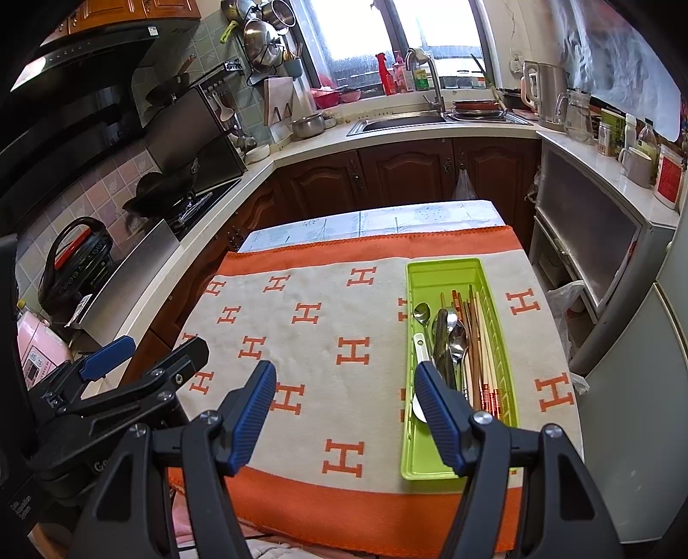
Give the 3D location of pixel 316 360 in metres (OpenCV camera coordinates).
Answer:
(-0.038, 0.087, 0.346)

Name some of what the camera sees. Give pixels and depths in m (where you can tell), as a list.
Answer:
- green tray [444, 279]: 0.373 m
- sink [400, 122]
- orange-bordered cloth [301, 343]: 0.374 m

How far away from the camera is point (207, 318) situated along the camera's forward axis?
0.472 meters

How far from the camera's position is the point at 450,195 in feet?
2.970

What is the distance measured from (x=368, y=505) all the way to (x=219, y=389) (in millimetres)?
267

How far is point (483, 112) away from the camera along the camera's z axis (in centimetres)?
74.9

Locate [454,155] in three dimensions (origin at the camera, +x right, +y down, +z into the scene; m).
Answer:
(0.391, -0.504, 0.783)

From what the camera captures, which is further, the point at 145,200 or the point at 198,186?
the point at 198,186

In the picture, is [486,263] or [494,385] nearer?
[494,385]

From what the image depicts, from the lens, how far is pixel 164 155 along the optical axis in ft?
2.636

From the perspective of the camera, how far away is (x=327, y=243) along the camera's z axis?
534mm

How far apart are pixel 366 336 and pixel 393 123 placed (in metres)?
0.982

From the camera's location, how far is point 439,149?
2.569ft

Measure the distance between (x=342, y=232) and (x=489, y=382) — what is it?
42.3 cm

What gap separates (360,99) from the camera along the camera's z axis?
3.585ft

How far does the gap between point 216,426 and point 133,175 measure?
47.63 inches

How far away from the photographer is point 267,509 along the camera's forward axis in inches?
8.38

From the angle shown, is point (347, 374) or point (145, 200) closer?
point (347, 374)
